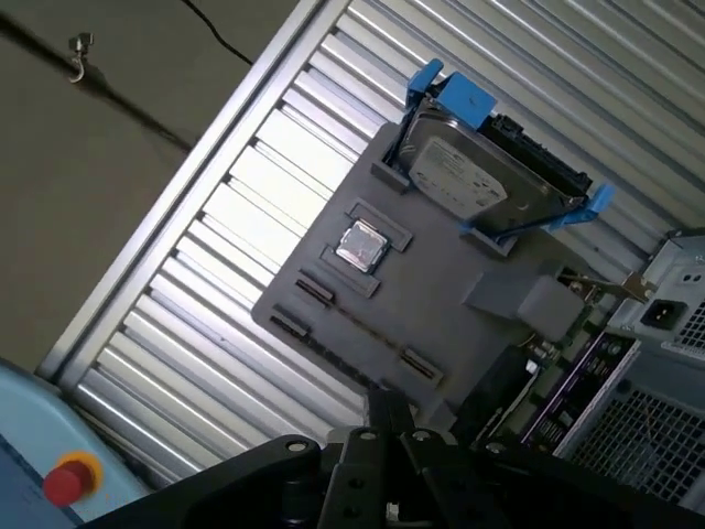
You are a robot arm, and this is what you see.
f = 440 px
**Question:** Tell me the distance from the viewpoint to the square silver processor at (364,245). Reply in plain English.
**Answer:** The estimated depth of the square silver processor at (364,245) from the camera is 0.356 m.

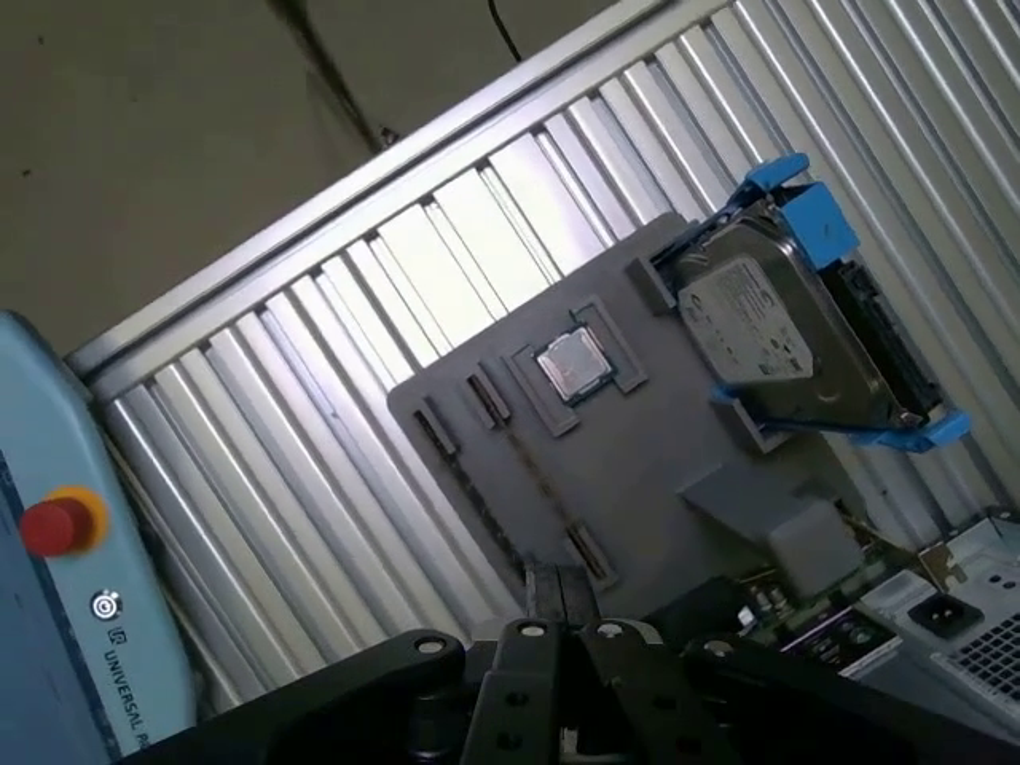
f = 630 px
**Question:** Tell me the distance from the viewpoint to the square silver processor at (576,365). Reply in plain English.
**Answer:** The estimated depth of the square silver processor at (576,365) from the camera is 0.356 m.

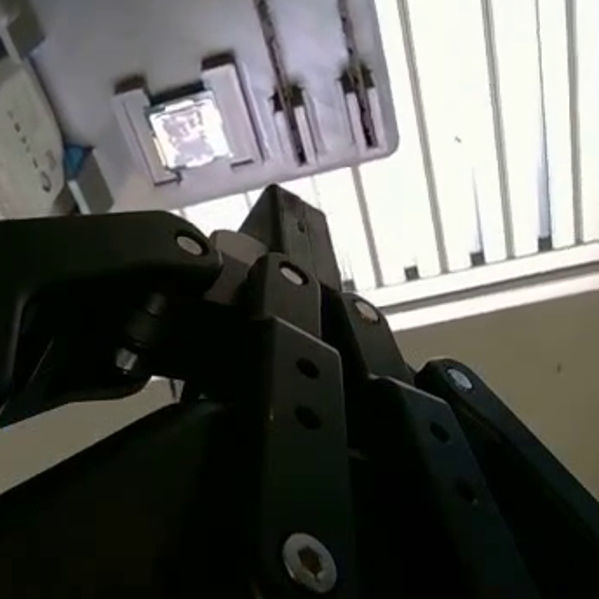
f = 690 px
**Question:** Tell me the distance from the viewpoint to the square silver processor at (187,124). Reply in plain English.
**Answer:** The estimated depth of the square silver processor at (187,124) from the camera is 0.348 m.

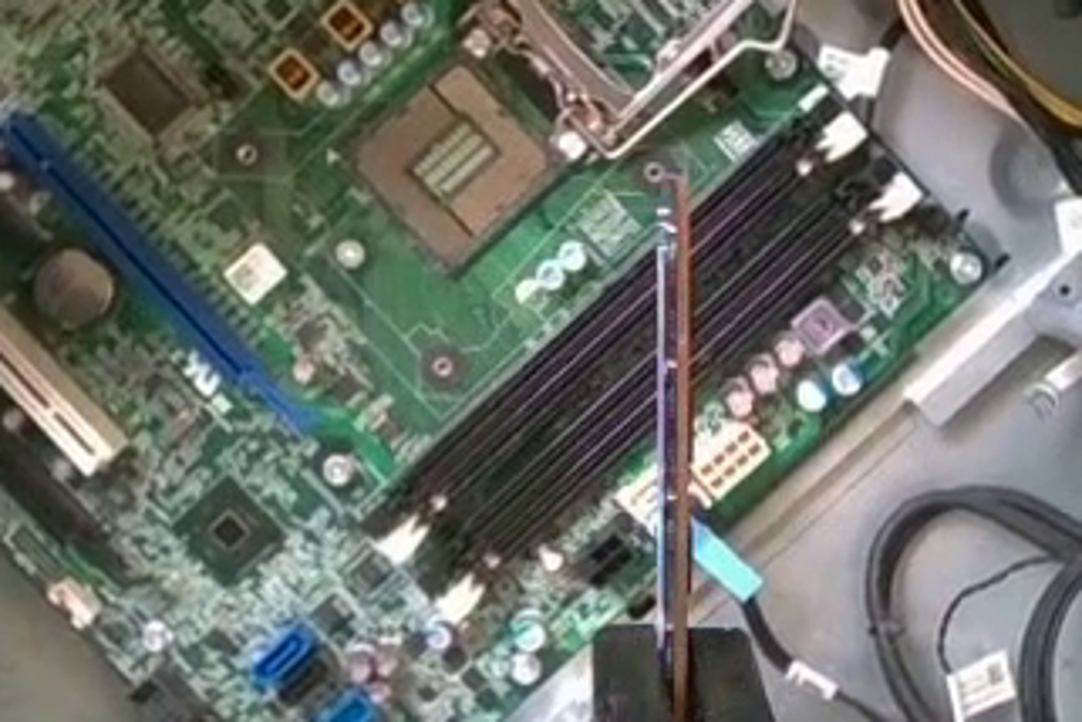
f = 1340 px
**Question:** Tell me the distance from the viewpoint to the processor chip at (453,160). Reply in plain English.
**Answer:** The estimated depth of the processor chip at (453,160) from the camera is 0.346 m.

